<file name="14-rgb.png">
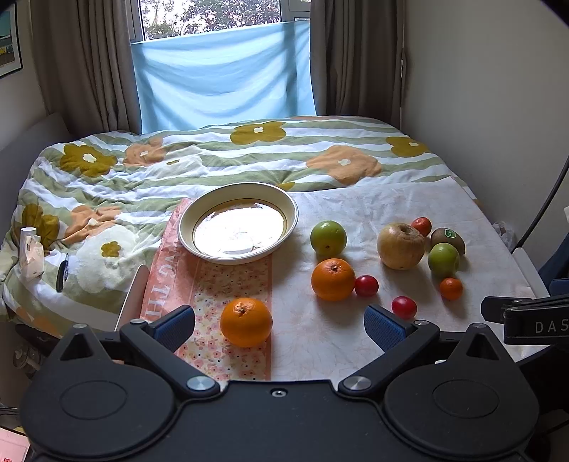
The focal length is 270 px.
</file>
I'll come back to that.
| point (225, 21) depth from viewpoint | 1127 mm |
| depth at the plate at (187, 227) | 436 mm |
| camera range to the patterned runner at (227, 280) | 379 mm |
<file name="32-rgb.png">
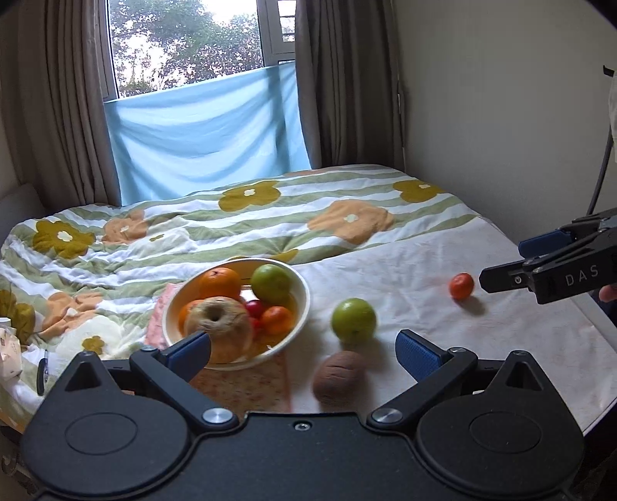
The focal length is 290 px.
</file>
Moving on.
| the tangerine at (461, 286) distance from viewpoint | 354 mm |
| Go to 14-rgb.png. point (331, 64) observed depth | 1281 mm |
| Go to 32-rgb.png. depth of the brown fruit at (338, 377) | 259 mm |
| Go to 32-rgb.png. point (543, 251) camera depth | 189 mm |
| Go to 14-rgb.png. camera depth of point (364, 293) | 333 mm |
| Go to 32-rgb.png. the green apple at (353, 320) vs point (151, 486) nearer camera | point (151, 486) |
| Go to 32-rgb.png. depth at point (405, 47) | 1101 mm |
